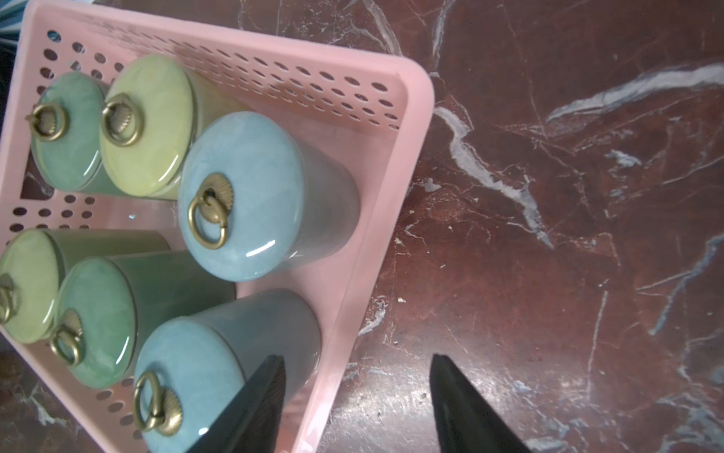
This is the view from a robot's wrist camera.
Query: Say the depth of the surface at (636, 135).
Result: It's 0.144 metres away.
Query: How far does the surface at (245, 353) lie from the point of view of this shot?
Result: Depth: 0.138 metres.
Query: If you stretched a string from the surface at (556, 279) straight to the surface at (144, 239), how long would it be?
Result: Roughly 0.333 metres in a straight line.
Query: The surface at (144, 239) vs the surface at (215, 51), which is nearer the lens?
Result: The surface at (215, 51) is closer.
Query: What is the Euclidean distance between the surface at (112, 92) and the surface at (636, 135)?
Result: Somewhere around 0.307 metres.
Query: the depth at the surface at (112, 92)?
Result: The camera is 0.152 metres from the surface at (112, 92).
